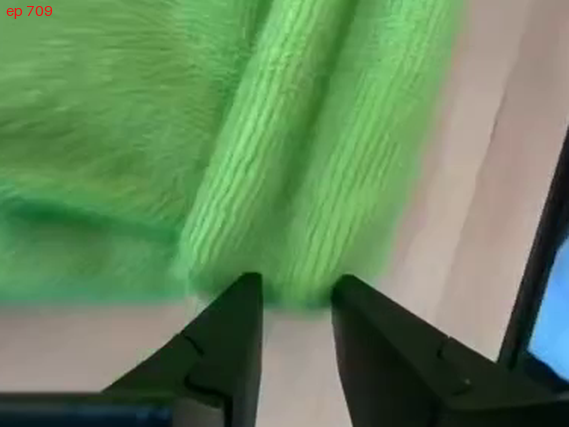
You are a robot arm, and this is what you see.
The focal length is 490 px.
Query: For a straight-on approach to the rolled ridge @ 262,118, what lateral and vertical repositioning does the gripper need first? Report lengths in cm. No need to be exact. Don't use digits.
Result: One centimetre left / four centimetres up.
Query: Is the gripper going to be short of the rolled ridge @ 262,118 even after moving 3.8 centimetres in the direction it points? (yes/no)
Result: No.
